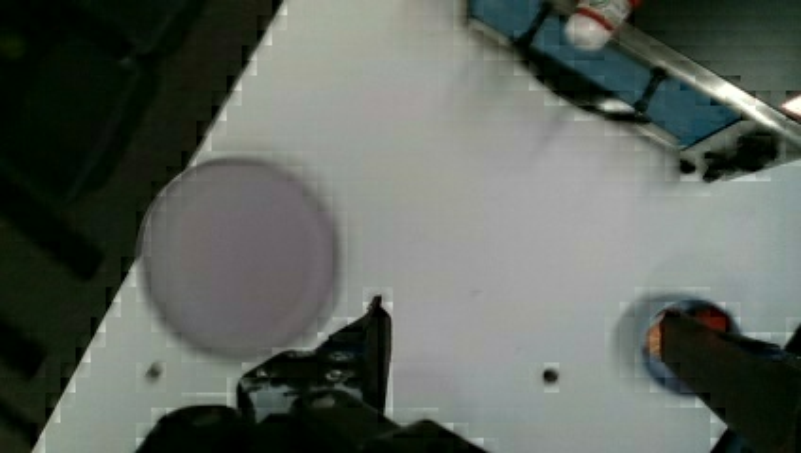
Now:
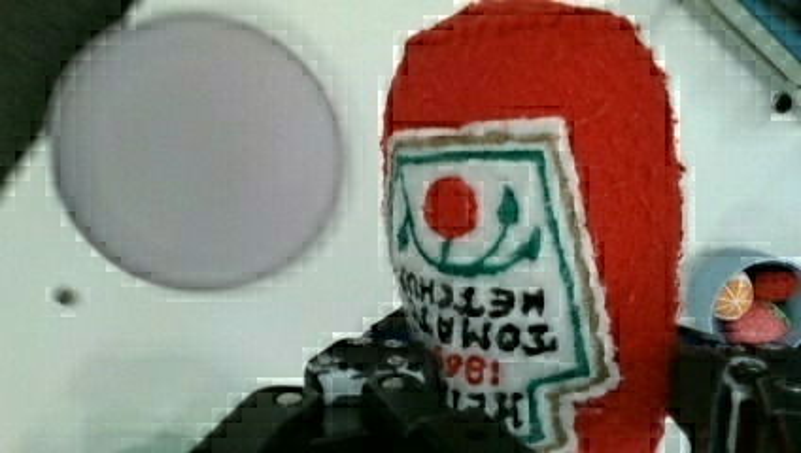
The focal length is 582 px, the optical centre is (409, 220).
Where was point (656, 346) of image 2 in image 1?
moved
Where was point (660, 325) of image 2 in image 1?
moved
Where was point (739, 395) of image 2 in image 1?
on the gripper
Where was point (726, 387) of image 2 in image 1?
on the gripper
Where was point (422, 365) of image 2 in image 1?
on the gripper
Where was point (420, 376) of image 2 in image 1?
on the gripper
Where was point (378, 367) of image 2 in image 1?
on the gripper
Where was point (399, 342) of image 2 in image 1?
on the gripper
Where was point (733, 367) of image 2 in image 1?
on the gripper
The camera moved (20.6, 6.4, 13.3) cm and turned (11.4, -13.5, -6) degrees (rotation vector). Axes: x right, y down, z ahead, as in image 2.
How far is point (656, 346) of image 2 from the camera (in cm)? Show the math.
Match in image 1: it moved, so can't triangulate
Depth by eye ≈ 12.5 cm
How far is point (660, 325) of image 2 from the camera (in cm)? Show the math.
Match in image 1: it moved, so can't triangulate
Depth by eye ≈ 12.4 cm
